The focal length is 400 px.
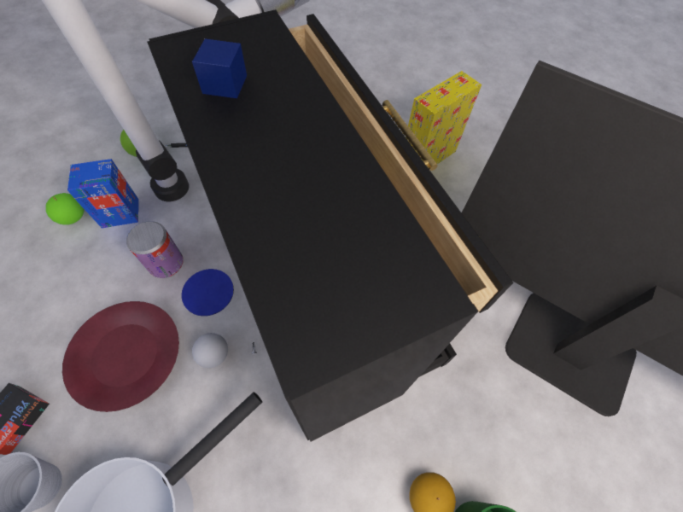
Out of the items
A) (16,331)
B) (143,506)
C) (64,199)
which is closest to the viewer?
(143,506)

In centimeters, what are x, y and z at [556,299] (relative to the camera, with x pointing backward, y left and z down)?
(-69.1, -37.1, 7.5)

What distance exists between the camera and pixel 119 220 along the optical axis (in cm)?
88.1

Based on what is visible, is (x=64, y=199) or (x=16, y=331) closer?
(x=16, y=331)

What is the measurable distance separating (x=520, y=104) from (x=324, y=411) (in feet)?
1.40

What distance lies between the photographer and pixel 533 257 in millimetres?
649

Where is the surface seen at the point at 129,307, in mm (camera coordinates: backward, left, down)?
(-789, 419, 102)

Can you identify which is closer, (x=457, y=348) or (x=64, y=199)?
(x=457, y=348)

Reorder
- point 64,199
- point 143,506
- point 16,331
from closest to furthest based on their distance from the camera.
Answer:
point 143,506
point 16,331
point 64,199

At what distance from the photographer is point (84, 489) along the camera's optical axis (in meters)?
0.60

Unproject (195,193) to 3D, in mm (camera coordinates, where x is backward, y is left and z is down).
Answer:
(-946, 344, -148)

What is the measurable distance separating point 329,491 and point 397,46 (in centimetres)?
121.0

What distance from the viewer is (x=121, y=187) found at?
0.84 metres

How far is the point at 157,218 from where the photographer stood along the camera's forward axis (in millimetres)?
909

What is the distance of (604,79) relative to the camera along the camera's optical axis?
119.6 centimetres

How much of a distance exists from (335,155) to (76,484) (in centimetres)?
59.0

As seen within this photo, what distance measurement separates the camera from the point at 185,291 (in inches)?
32.25

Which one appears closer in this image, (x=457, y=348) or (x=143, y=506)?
(x=143, y=506)

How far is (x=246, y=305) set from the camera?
2.664 ft

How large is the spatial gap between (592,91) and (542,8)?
1.25 meters

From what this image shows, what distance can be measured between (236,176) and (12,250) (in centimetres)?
73.1

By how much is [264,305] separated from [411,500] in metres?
0.46

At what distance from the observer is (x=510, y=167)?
0.55 metres
